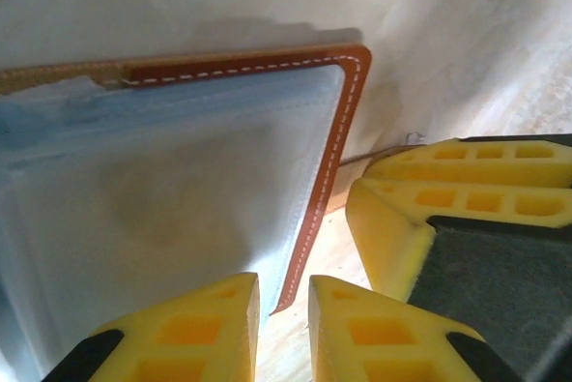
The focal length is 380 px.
> which direction should the robot hand go, and how much, to face the grey-blue pockets located at <162, 198> straight on
Give it in cm. No need to be exact.
left by 2 and up by 3
> From this vantage point, how far off is the grey-blue pockets located at <162, 198>? Give it in cm. No need to be exact. Leave out the unit.
7
